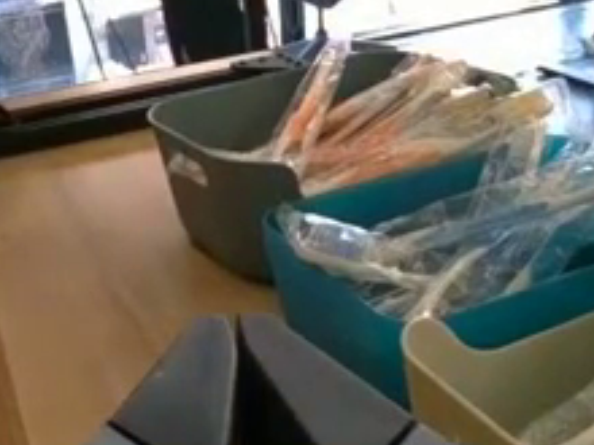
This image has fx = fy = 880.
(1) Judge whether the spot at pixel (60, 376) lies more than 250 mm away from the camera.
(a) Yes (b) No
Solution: a
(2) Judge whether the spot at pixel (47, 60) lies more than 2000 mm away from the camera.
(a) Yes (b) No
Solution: a
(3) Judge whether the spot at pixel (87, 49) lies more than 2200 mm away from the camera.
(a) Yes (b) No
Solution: a
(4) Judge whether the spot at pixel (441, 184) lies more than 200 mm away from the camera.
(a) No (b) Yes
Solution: b
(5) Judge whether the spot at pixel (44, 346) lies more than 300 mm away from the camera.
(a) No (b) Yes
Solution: b
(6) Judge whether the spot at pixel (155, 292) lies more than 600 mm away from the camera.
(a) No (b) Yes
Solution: a
